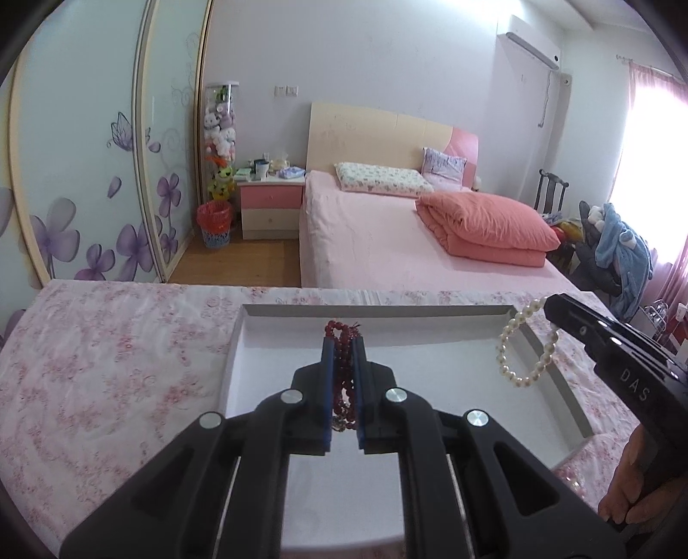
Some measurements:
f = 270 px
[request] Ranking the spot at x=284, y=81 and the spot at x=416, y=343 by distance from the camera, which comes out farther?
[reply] spot at x=284, y=81
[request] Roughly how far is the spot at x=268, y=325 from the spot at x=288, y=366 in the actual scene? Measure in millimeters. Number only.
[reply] 46
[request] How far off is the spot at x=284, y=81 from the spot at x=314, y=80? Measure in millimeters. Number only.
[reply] 224
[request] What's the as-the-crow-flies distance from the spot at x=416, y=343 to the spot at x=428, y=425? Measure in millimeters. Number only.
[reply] 216
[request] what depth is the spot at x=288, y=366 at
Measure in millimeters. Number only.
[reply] 230
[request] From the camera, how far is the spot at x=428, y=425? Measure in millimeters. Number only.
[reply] 63
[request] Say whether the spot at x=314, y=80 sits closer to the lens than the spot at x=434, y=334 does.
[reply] no
